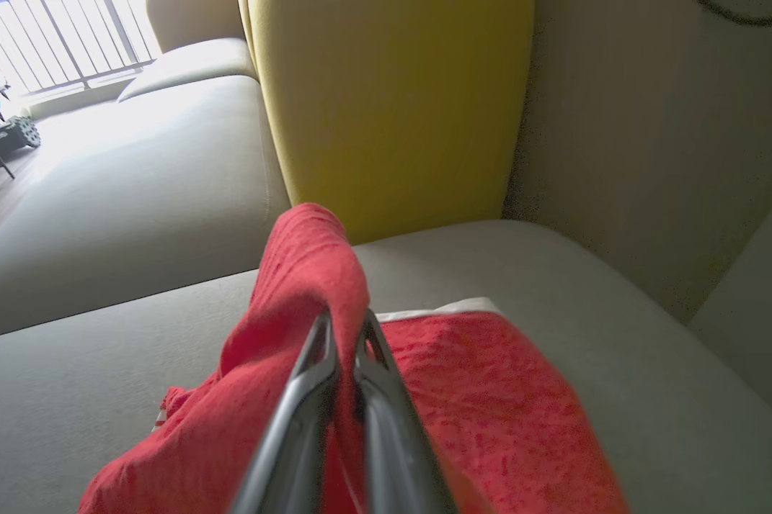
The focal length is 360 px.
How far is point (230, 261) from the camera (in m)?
0.536
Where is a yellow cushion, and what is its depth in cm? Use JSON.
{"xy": [392, 76], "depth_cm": 38.0}
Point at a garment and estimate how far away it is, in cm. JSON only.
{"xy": [494, 400], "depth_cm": 20.4}
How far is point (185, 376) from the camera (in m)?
0.283
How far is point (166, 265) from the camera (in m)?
0.526
